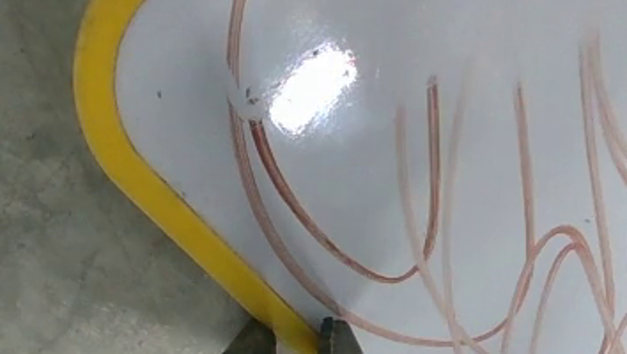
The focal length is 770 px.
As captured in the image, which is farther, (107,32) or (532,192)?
(532,192)

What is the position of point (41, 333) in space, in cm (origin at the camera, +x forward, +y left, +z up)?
(13.9, 5.0, -2.9)

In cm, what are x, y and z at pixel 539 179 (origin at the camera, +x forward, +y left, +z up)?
(14.6, -4.3, -0.1)

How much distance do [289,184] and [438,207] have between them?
0.097 feet

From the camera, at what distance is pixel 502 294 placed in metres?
0.156

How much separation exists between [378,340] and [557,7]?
0.235ft

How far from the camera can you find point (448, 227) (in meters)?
0.146

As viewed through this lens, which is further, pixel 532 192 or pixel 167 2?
pixel 532 192

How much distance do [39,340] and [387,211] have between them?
6.8 cm

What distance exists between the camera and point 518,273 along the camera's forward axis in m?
0.155

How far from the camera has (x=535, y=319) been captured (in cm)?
16.1

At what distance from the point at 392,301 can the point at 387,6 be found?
5.8 cm

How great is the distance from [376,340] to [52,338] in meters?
0.063

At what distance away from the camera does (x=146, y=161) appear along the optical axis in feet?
0.414

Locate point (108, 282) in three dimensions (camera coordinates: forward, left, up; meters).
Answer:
(0.138, 0.037, -0.019)

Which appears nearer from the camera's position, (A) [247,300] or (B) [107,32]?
(B) [107,32]

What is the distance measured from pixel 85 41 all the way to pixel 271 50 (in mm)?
28

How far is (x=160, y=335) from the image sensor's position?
0.145 metres

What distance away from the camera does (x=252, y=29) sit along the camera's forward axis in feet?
0.398

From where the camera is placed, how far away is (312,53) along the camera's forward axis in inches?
4.93

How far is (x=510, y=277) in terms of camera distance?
0.507 feet
